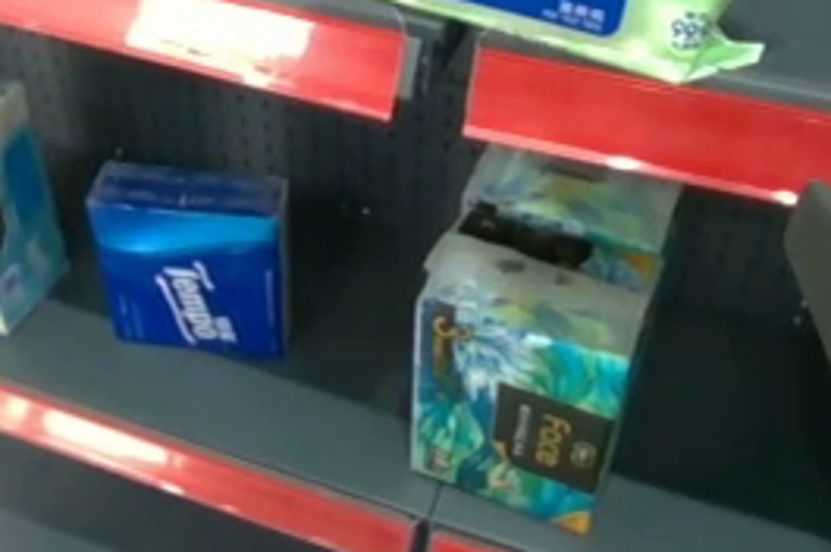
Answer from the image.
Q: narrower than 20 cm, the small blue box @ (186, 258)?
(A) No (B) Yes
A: (B) Yes
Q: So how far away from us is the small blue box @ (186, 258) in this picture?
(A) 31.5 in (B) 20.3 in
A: (A) 31.5 in
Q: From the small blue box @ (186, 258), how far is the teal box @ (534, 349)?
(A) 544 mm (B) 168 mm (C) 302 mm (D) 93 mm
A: (C) 302 mm
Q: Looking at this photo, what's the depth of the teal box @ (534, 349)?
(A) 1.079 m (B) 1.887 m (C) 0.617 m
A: (C) 0.617 m
